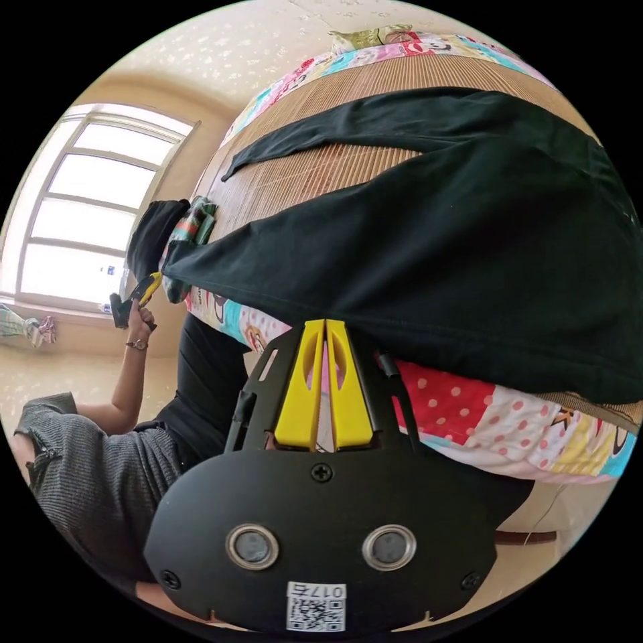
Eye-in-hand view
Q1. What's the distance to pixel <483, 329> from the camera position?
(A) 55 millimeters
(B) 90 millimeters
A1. (B) 90 millimeters

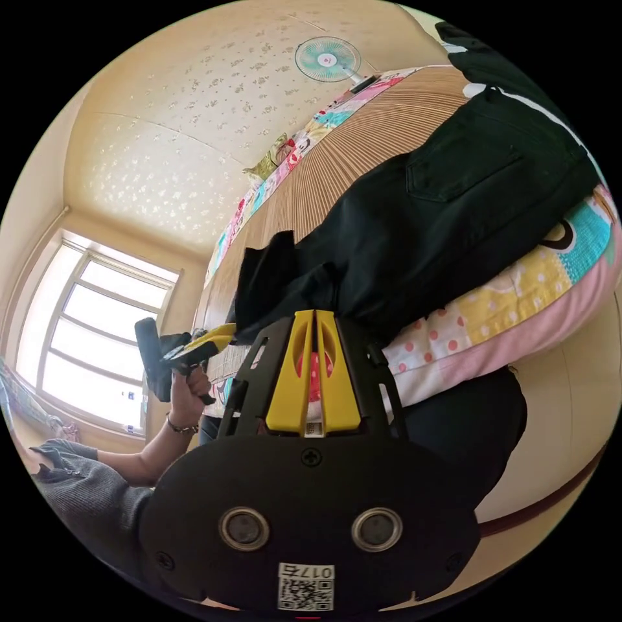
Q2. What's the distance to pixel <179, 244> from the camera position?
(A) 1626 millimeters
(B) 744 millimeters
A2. (A) 1626 millimeters

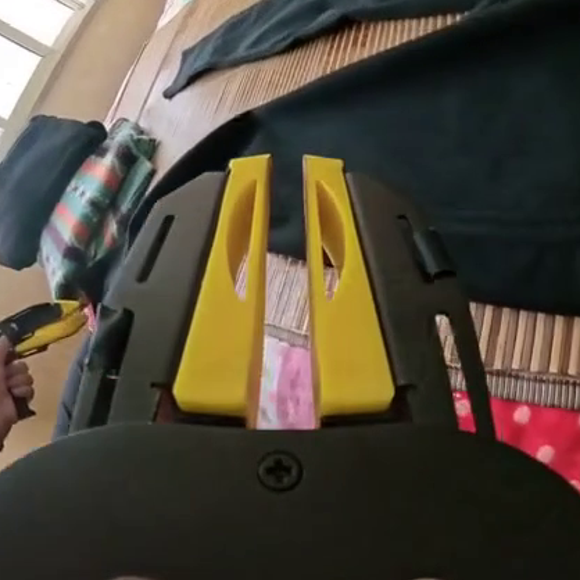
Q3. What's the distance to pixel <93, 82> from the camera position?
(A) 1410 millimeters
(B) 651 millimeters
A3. (A) 1410 millimeters

